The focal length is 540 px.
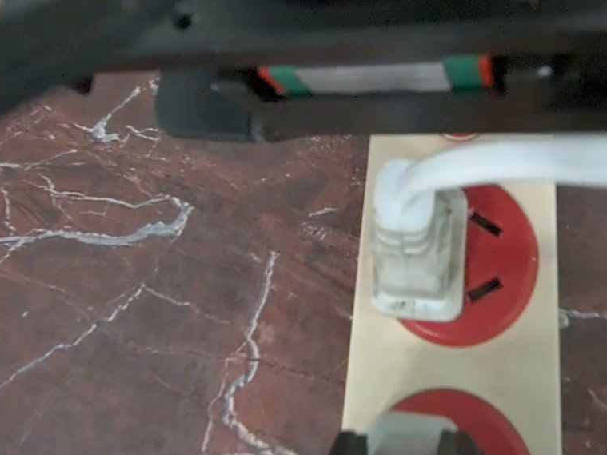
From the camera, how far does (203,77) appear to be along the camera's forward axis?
0.325 ft

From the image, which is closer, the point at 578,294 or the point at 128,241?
the point at 578,294

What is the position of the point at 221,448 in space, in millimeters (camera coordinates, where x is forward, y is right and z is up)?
(158, -20, -53)

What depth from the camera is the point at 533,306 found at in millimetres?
118

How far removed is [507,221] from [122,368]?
0.116 meters

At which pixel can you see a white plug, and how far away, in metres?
[414,253], 0.104 metres

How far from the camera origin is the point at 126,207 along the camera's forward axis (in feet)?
0.605

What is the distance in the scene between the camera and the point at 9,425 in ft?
0.584

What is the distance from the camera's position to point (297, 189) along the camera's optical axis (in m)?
0.168

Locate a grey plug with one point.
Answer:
(396,437)

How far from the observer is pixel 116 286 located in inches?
7.03

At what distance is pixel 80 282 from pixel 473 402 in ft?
0.405

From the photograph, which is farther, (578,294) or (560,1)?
(578,294)

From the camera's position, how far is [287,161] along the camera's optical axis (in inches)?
6.75

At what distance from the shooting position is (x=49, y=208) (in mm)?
193

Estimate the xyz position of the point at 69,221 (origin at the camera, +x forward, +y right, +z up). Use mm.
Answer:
(189, -72, 3)

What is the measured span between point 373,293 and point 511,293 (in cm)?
3.2

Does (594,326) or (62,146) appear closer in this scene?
(594,326)

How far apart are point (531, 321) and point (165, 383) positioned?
10.2 cm
